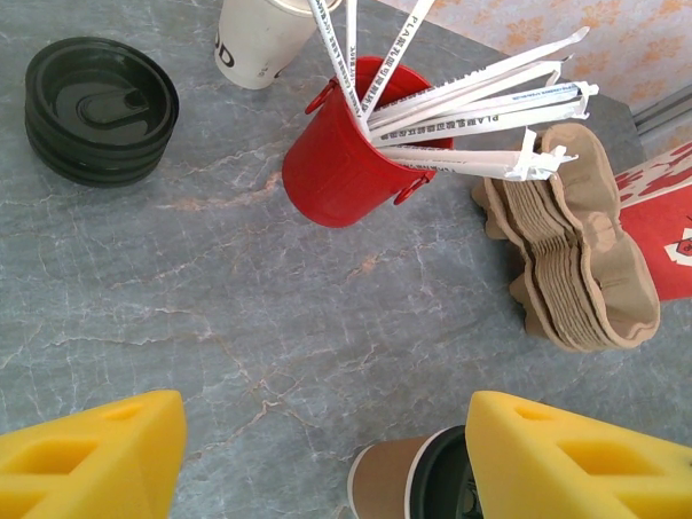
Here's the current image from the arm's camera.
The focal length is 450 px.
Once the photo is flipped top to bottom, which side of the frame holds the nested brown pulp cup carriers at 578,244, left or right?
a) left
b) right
b

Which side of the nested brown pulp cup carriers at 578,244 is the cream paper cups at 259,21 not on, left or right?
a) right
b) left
a

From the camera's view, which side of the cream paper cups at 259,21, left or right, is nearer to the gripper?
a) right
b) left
a

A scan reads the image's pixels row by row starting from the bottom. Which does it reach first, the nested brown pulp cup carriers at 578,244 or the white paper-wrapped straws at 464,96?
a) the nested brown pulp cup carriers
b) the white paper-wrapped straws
a

